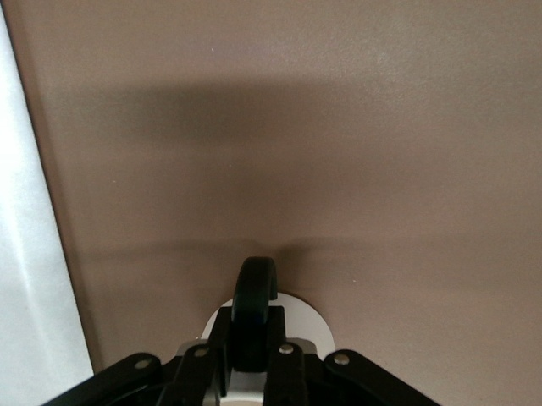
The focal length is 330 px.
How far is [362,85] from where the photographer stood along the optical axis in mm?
168

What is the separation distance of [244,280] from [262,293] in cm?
1.1

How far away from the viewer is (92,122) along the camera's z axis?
0.19 metres

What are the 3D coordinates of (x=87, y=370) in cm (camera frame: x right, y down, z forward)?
(-14.2, 12.7, 24.8)

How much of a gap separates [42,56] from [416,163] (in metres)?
0.21

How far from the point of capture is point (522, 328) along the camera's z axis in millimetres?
202

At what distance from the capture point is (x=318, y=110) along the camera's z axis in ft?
0.57

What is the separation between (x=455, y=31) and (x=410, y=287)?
0.14 metres

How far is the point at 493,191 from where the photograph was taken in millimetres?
178

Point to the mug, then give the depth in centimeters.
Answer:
(306, 326), 19.4 centimeters

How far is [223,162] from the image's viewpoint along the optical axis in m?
0.19

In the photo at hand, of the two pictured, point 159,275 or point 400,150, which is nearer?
point 400,150

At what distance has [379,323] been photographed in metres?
0.21

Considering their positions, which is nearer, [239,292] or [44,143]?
[239,292]

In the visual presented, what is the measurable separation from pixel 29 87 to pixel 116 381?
17.4cm

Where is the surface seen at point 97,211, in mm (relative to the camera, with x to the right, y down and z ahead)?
(-111, 5, 206)

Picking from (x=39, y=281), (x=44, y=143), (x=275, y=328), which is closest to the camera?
(x=275, y=328)

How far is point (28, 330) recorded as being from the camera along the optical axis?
0.24m
